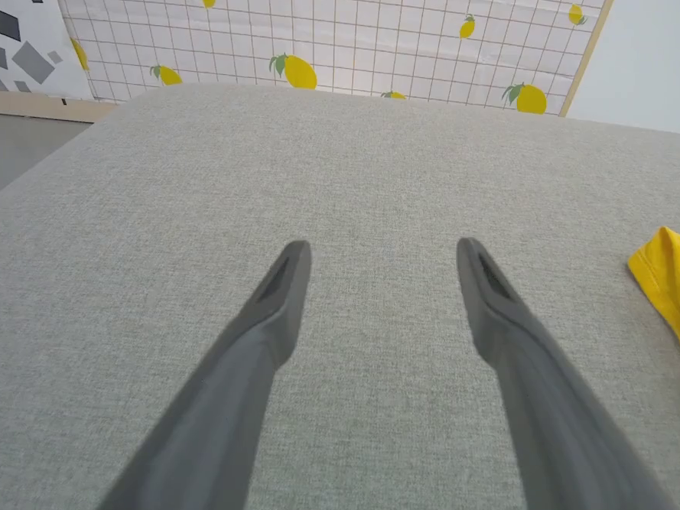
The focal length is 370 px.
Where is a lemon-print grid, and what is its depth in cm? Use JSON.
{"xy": [372, 27], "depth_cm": 85.6}
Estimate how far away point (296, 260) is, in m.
0.101
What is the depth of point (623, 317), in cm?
21.4
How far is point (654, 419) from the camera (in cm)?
17.7
